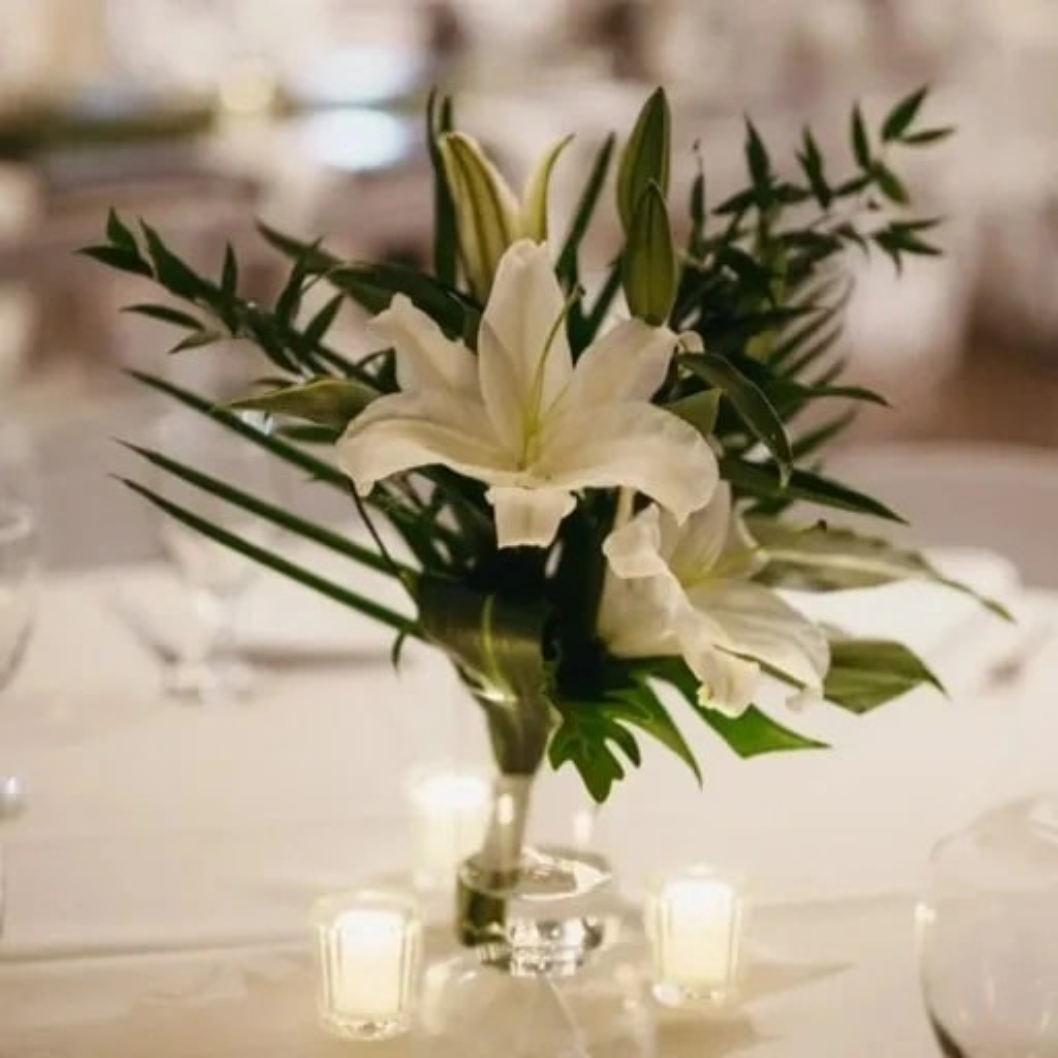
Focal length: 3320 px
The distance of the flower arrangement at pixel <583, 439> from the wine glass at pixel <209, 556> is about 72 cm.
The camera sees the white lily flower at pixel <532, 410> at a depth of 150 cm.
The wine glass at pixel <209, 556> has a width of 7 cm.
Between the wine glass at pixel <209, 556> and the glass votive holder at pixel <368, 963>, the one closer to the camera is the glass votive holder.
The flower arrangement is roughly 42 cm across.
At its longest, the wine glass at pixel <209, 556> measures roughly 18 cm.
Side to side, the width of the glass votive holder at pixel <368, 963> is about 5 cm.
The object referred to as the glass votive holder at pixel <368, 963> is roughly 7 cm long.
